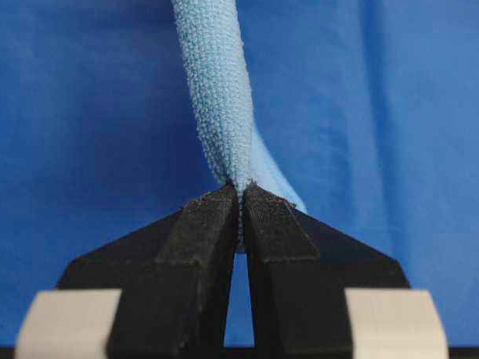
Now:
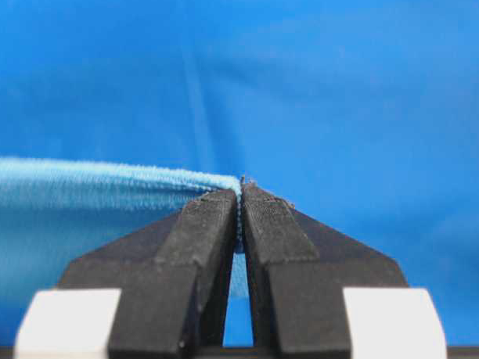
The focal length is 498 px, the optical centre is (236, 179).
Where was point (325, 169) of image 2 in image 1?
out of view
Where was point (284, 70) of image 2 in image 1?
out of view
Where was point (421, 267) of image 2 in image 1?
out of view
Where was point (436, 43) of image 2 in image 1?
out of view
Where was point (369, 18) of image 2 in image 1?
out of view
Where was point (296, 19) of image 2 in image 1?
out of view
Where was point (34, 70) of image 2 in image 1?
out of view
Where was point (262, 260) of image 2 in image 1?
on the gripper
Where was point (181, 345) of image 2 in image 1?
on the gripper
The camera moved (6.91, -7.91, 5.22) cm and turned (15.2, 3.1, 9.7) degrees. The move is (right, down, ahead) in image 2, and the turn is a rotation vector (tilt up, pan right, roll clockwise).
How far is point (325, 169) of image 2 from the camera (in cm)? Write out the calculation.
Same point in image 1: out of view, so can't triangulate
Depth ~ 32.8 cm
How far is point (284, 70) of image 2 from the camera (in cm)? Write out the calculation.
Same point in image 1: out of view, so can't triangulate
Depth ~ 36.3 cm
